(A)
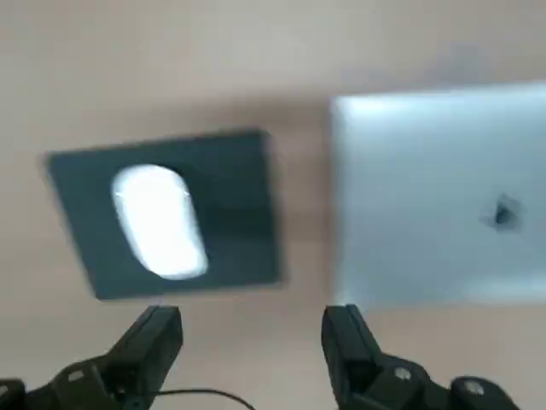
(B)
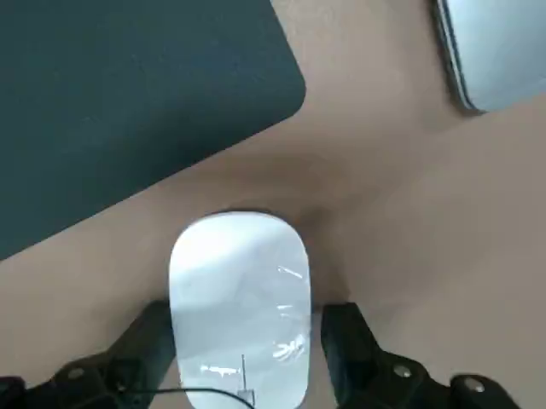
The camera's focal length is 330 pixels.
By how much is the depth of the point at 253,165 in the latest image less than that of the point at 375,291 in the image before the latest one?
19.9 cm
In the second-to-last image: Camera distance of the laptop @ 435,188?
29.7 cm
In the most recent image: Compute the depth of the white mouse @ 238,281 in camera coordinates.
13.6 cm
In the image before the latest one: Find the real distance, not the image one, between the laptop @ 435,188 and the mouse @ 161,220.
24.9 cm
